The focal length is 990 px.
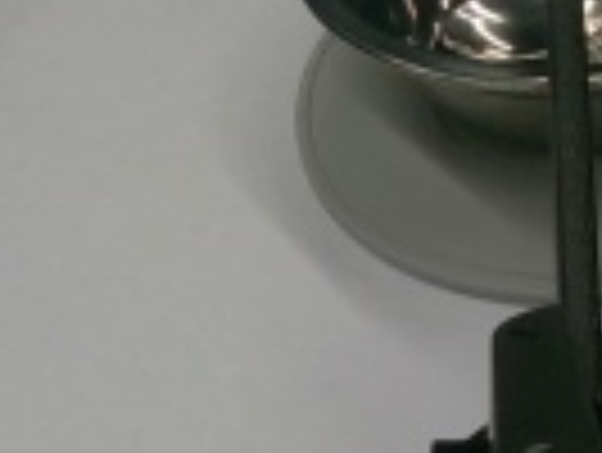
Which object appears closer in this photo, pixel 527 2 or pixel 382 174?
pixel 382 174

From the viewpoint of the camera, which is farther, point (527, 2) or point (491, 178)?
point (527, 2)

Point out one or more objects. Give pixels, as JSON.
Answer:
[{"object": "black chopstick", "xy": [568, 110]}]

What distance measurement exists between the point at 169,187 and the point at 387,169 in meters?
0.06

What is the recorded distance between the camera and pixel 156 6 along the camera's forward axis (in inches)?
13.49

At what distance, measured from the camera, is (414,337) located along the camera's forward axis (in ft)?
0.74

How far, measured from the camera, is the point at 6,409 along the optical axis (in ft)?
0.79

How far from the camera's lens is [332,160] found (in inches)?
10.44

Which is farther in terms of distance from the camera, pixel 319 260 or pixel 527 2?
pixel 527 2

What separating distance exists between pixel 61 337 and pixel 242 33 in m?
0.12

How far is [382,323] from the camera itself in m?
0.23

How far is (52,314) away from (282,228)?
60 mm

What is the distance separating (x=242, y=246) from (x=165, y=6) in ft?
0.38

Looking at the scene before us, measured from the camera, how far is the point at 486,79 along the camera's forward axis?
0.659 feet

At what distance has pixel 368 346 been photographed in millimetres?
226

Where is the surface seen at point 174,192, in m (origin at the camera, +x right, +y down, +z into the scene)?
(-0.032, -0.009, 0.278)

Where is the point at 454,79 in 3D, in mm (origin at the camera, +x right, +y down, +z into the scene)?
(32, -30, 204)

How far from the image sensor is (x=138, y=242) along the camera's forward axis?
0.882 ft
